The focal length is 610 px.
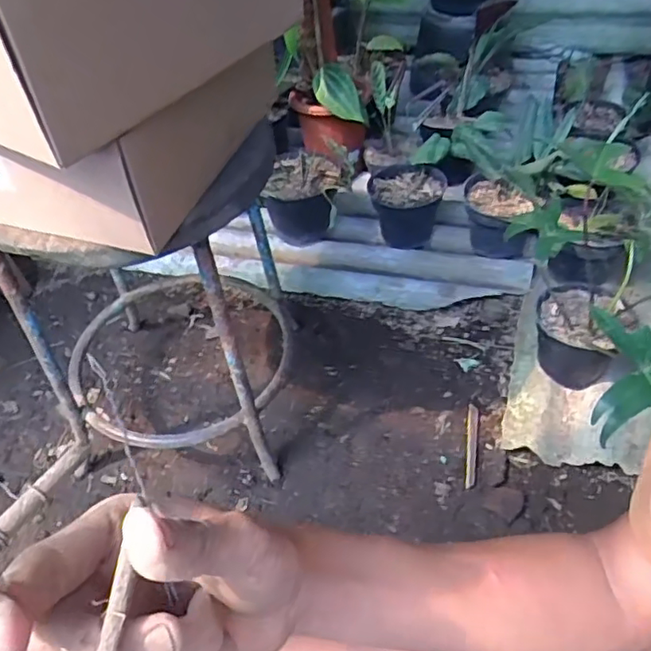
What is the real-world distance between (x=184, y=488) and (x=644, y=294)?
74.5cm

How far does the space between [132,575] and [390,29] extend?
1735 millimetres

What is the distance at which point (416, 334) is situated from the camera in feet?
3.124

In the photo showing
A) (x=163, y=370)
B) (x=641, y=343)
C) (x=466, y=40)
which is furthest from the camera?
(x=466, y=40)

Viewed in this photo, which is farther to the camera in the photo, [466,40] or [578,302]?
[466,40]

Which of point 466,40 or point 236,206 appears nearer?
point 236,206

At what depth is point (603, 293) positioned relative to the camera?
819 millimetres

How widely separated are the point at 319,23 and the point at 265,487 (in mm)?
775

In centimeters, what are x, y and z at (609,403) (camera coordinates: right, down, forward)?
(27.6, 7.6, 59.7)

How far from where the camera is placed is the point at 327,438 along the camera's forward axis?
82.1 centimetres

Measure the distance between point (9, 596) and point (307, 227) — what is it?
89.4 cm

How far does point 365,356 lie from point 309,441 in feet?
0.568

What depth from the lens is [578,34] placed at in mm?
1580

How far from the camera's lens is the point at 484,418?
825 mm

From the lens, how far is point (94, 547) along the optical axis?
0.685 feet

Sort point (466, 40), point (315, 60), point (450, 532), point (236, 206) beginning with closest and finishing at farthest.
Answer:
point (236, 206), point (450, 532), point (315, 60), point (466, 40)

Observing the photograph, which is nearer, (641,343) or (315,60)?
(641,343)

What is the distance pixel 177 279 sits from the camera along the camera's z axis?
3.003 feet

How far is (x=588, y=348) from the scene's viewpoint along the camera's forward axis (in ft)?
2.437

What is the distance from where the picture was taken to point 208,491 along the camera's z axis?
768 millimetres

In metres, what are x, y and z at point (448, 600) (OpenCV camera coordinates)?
(0.066, 0.147, 0.322)

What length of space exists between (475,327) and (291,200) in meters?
0.348

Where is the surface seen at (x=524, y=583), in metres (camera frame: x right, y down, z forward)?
(0.113, 0.147, 0.346)
